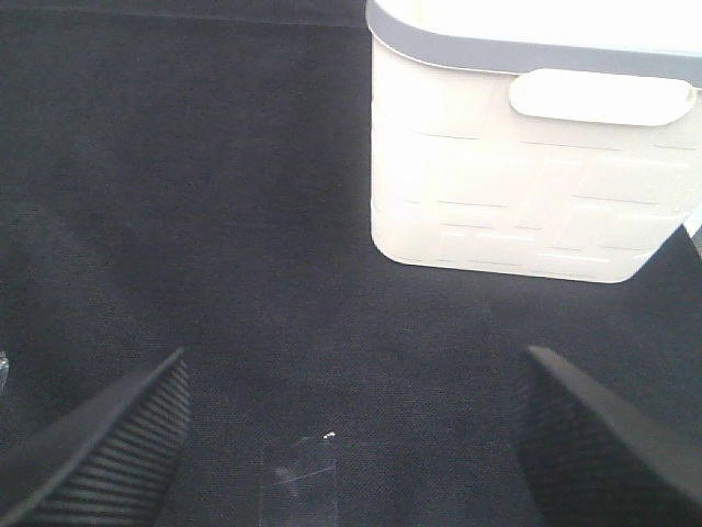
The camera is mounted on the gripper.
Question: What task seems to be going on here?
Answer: The gripper may be about to pick up a small clear, flat item from the dark surface, perhaps to put it in a container, but the photo alone doesn't make this certain.

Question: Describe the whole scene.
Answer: A dark, fabric-like surface fills most of the view, with a white bin with a grey rim and a brick-like pattern at the top right. Two blurry, ridged gripper fingers reach in from the bottom corners. Between them lies a clear, flat, rectangular item that is hard to see against the dark surface, and a bit of something clear and shiny shows at the left edge.

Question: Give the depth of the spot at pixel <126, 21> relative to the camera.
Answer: About 0.649m

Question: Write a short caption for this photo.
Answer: A white plastic bin with a grey rim sits on a black fabric surface in front of a robot gripper.

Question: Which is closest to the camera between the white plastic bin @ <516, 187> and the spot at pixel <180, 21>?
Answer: The white plastic bin @ <516, 187>

